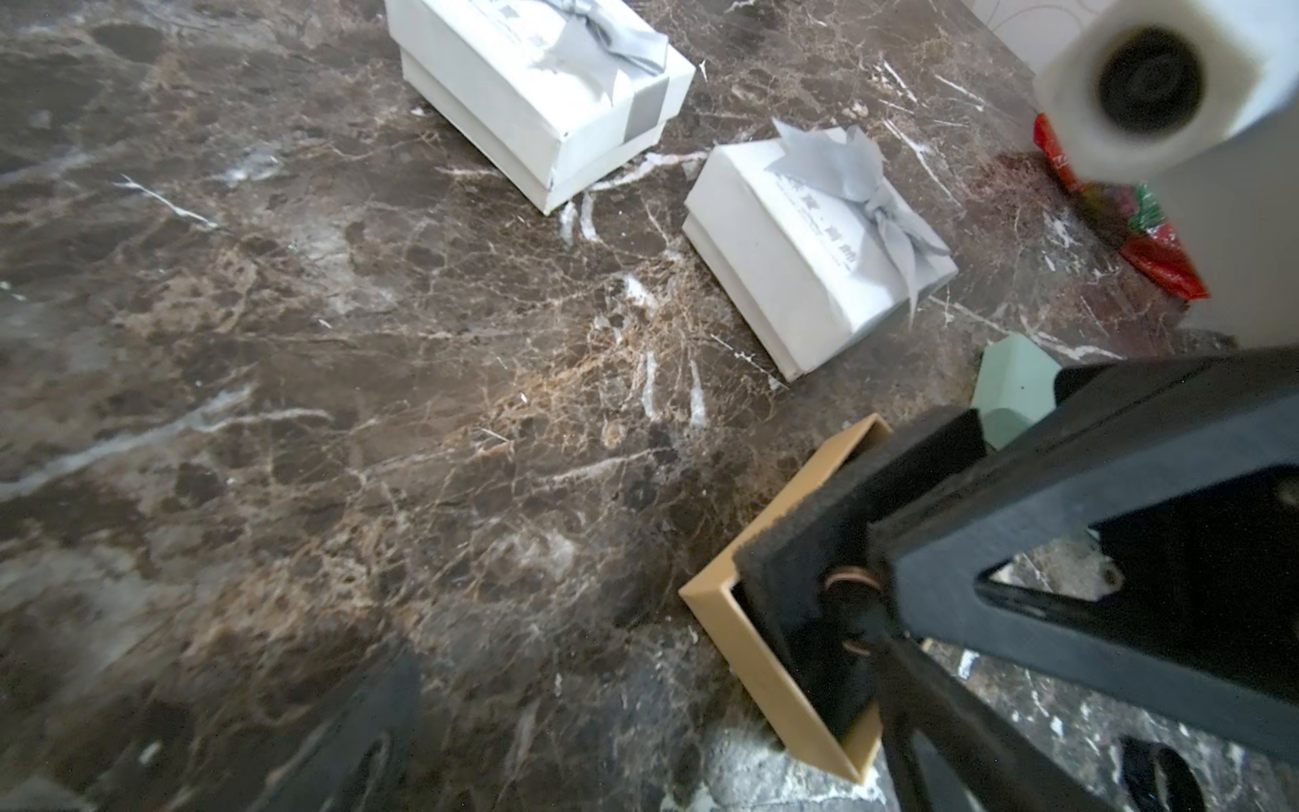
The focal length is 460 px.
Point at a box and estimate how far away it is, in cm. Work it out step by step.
Pixel: (787, 243)
Opposite edges: (722, 146), (856, 340)
Size in pixels = √((856 - 722)² + (340 - 146)²) = 236 px
True size ≈ 7.3 cm
Distance from the camera = focal length × true size / size in pixels = 460 × 7.3 / 236 = 14.2 cm
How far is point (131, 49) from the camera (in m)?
0.137
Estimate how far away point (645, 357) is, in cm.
15.4
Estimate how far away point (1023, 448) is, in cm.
9.7
